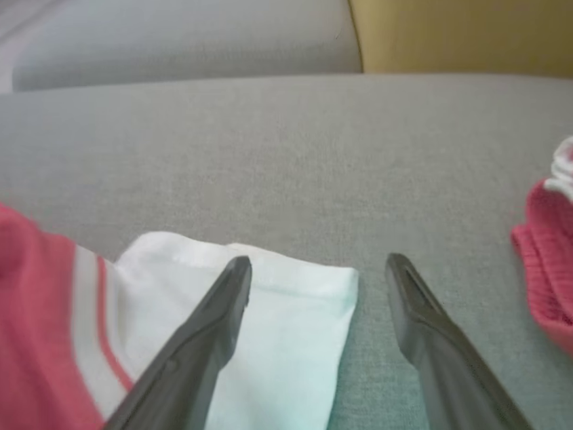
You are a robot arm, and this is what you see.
Give a pixel on a yellow cushion, and its distance along the optical axis in millimeters.

<489, 15>, 379 millimeters

Distance of the spot at pixel <222, 336> from the lens? Answer in millimeters. Just the number.

82

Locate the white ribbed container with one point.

Not found

